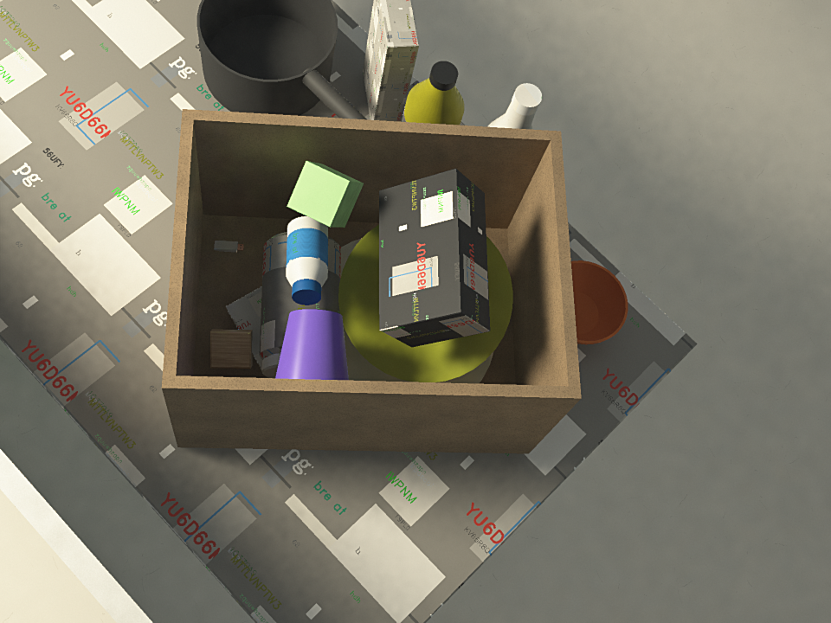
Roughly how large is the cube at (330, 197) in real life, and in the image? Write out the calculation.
Real size ≈ 6.4 cm
Edge pixels: (297, 183), (353, 207)
Size in the image = √((353 − 297)² + (207 − 183)²) = 61 px
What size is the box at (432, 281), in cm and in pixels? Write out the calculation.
Real size ≈ 17.2 cm
Edge pixels: (428, 177), (435, 342)
Size in the image = √((435 − 428)² + (342 − 177)²) = 165 px
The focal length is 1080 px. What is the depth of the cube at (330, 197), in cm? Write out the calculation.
Distance from the camera = focal length × real size ÷ size in the image = 1080 × 6.4 ÷ 61 = 113.3 cm
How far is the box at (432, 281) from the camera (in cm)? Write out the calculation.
Distance from the camera = focal length × real size ÷ size in the image = 1080 × 17.2 ÷ 165 = 112.6 cm
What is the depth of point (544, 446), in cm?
125.7
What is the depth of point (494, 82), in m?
2.47
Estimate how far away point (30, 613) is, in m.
1.92
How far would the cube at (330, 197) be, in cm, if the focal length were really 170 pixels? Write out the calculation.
Distance from the camera = focal length × real size ÷ size in the image = 170 × 6.4 ÷ 61 = 17.8 cm
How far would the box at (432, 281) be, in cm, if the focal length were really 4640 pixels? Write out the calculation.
Distance from the camera = focal length × real size ÷ size in the image = 4640 × 17.2 ÷ 165 = 483.7 cm
